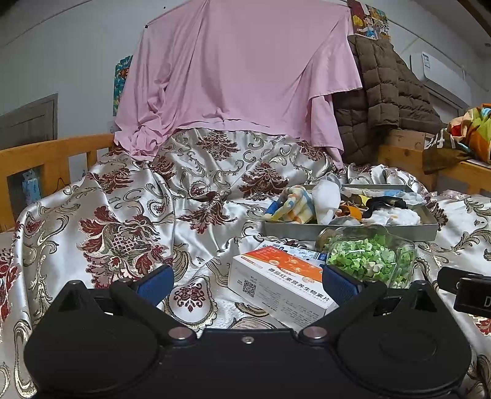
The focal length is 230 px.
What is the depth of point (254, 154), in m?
0.798
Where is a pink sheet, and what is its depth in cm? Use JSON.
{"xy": [239, 67], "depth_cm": 104.3}
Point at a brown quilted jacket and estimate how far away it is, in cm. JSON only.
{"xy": [381, 101], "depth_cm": 70.6}
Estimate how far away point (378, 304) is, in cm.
7.7
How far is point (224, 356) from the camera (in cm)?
5.1
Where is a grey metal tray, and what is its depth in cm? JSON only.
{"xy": [296, 231], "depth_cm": 42.8}
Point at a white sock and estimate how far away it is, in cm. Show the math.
Position in the image: (326, 199)
Opposite edges: (313, 203), (340, 199)
Apparent size = sqrt((340 - 313)^2 + (203 - 199)^2) = 27 px
Actual size ≈ 5.7 cm
Depth = focal length * actual size / apparent size = 230 * 5.7 / 27 = 48.6 cm
